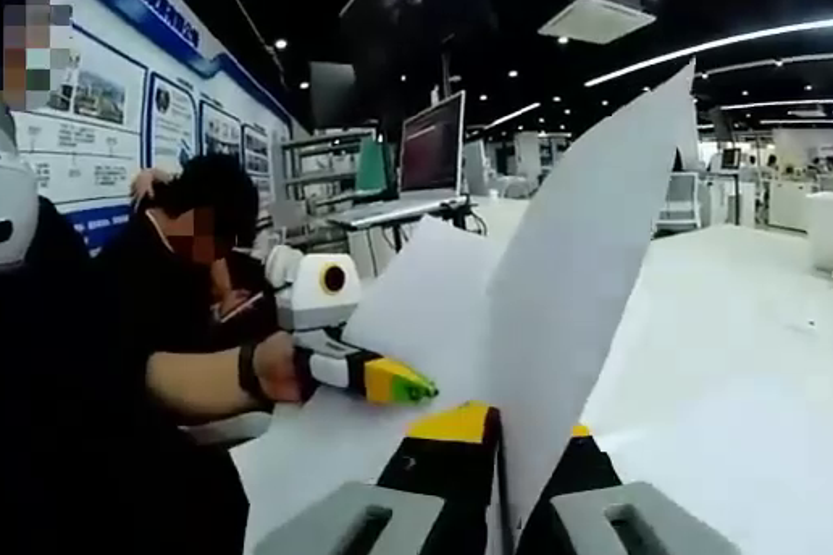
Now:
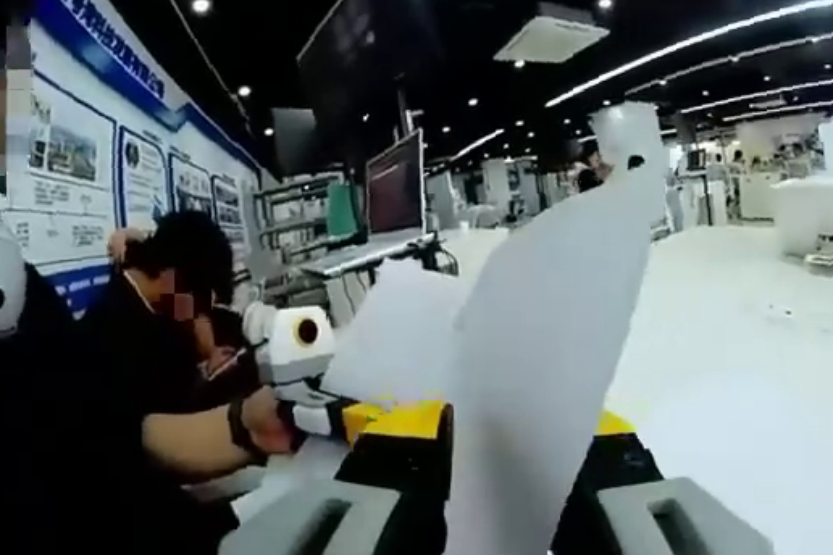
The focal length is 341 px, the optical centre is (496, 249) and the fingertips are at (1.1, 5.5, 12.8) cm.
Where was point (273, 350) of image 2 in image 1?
[296, 295]
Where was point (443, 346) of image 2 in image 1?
[471, 306]
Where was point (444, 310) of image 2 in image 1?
[475, 270]
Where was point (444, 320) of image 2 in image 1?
[474, 280]
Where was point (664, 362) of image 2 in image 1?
[680, 356]
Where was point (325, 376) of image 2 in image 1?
[346, 326]
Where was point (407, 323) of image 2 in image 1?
[438, 281]
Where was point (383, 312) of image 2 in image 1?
[412, 267]
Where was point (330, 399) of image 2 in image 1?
[350, 350]
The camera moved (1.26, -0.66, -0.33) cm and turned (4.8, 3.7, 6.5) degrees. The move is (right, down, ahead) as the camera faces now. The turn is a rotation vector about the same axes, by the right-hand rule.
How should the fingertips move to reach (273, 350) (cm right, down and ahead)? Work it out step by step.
Same point in image 1: (296, 295)
Lens distortion: too large to triangulate
Depth ~ 23.4 cm
Right of the camera ~ -18.9 cm
Down from the camera ~ 8.6 cm
Offset = (right, down, depth) - fingertips = (-18.9, 8.6, 23.4) - (1.1, 5.5, 12.8) = (-20.0, 3.1, 10.6) cm
If I closed now, would that point be between the fingertips? no
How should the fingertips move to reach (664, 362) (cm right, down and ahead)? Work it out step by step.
Same point in image 1: (680, 356)
Lens distortion: too large to triangulate
Depth ~ 32.2 cm
Right of the camera ~ 18.1 cm
Down from the camera ~ 12.2 cm
Offset = (right, down, depth) - fingertips = (18.1, 12.2, 32.2) - (1.1, 5.5, 12.8) = (17.0, 6.7, 19.4) cm
If I closed now, would that point be between the fingertips? no
